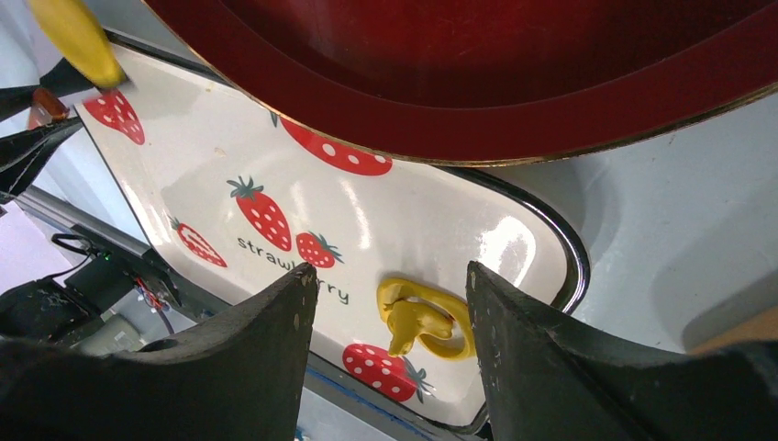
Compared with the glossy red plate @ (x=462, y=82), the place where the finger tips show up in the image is lower.
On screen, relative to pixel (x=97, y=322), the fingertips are higher.
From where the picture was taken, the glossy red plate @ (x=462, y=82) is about 145 mm away.
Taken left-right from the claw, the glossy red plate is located 26 mm to the right.
